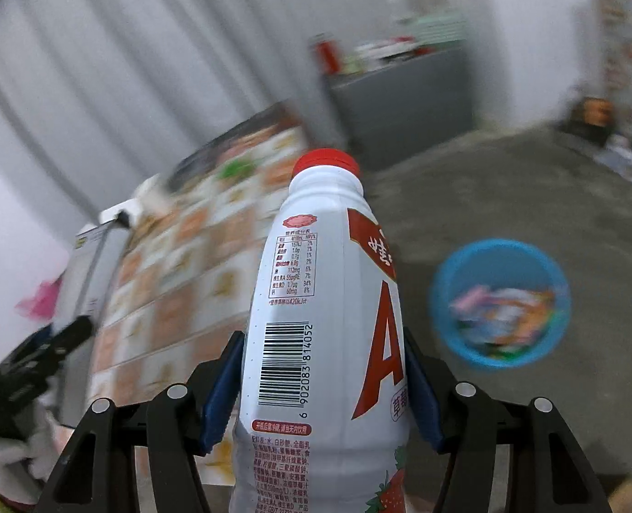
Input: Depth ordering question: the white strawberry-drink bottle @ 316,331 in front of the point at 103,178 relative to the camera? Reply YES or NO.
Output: YES
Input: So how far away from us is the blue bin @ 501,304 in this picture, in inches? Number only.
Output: 17.3
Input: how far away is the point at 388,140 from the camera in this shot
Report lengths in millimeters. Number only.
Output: 1030
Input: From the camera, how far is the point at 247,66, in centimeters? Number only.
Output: 91.3
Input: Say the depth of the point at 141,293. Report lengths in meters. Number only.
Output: 0.414
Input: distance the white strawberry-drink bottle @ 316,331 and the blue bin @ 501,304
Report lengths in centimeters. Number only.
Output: 50.3
